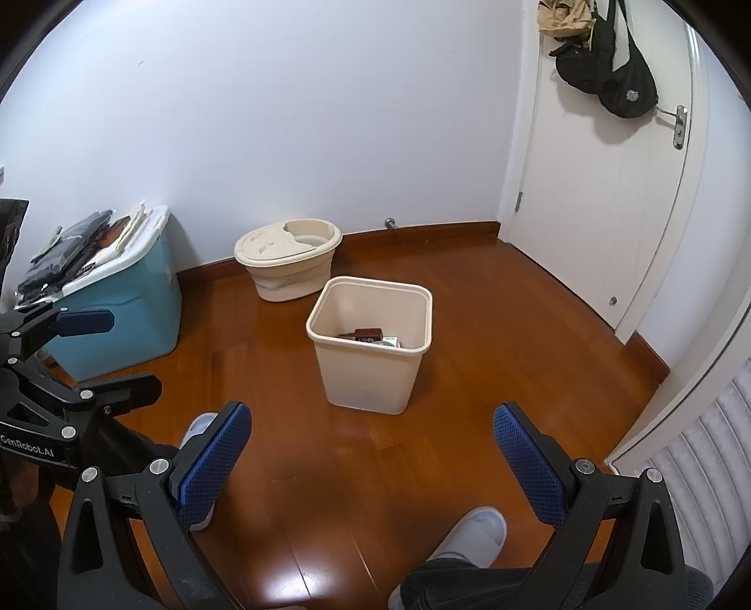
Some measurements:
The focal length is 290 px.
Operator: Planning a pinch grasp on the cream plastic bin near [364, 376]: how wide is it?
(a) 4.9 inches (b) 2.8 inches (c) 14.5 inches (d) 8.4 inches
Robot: (d) 8.4 inches
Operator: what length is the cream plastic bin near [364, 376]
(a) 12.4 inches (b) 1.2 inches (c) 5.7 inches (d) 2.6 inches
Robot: (a) 12.4 inches
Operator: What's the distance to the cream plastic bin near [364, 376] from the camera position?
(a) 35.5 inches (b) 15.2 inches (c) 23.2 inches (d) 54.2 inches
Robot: (c) 23.2 inches
